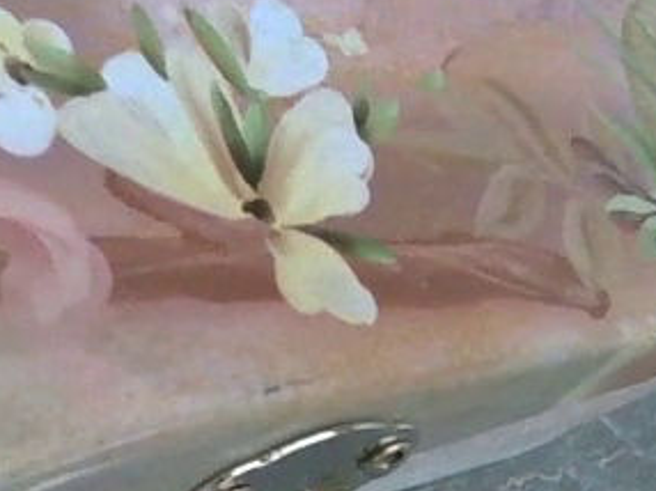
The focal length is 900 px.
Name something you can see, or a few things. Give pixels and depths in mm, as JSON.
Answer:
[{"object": "hasp", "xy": [285, 469], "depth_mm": 68}, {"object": "pink tin", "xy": [205, 125], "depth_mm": 69}]

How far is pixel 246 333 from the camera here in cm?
6.0

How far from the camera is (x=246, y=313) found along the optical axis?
0.061 meters

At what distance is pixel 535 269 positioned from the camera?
8.1 cm

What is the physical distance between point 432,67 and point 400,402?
1.37 inches

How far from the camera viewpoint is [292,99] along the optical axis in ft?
0.247

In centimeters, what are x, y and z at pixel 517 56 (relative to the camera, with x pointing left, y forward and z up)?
(-1.9, 9.8, 1.9)

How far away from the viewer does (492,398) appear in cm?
8.0

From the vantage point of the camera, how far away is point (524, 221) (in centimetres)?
8.4

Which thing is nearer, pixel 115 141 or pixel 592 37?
pixel 115 141

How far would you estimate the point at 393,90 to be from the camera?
8.3cm

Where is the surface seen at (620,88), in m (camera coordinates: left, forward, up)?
(-0.032, 0.106, 0.017)

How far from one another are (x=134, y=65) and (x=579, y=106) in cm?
5.1

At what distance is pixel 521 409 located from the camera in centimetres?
9.0

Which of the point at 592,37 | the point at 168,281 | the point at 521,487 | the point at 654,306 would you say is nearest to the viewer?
the point at 168,281

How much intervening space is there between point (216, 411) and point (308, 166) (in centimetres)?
2.4

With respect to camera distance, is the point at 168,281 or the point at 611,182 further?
the point at 611,182
